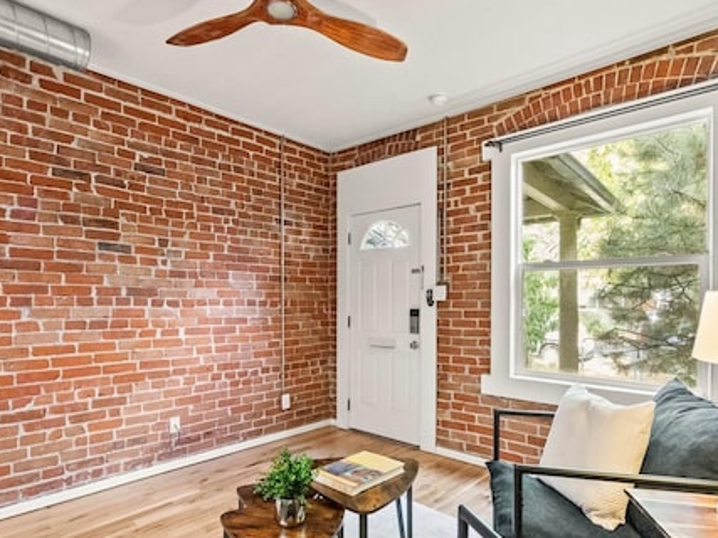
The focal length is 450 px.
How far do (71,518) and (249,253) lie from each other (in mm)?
2156

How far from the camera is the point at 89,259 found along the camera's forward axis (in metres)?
2.84

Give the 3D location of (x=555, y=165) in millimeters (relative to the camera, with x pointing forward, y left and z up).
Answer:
(3131, -1355, 703)

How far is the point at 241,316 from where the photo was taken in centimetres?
367

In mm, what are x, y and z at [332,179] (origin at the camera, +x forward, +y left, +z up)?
(4501, 270, 882)

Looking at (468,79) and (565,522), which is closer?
(565,522)

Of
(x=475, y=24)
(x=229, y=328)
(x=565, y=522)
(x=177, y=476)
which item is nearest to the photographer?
(x=565, y=522)

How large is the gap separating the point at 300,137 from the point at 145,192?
1541 millimetres

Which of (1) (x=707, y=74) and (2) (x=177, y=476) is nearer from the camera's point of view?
(1) (x=707, y=74)

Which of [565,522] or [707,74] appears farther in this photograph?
[707,74]

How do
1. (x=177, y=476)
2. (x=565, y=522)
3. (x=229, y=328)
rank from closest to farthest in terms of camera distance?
(x=565, y=522) < (x=177, y=476) < (x=229, y=328)

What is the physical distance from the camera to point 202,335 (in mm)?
3397

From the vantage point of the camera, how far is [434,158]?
12.0ft

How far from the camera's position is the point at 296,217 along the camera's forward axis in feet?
13.7

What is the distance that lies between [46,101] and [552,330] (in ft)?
11.6

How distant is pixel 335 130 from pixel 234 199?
108cm

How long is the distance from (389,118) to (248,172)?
1.25 m

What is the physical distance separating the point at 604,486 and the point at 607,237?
1.74 metres

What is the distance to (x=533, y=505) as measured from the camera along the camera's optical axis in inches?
65.2

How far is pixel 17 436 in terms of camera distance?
248 centimetres

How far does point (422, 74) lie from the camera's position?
3.03m

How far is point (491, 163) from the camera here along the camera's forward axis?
3.34 metres

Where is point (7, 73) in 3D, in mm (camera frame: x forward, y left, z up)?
(2579, 1984, 1097)
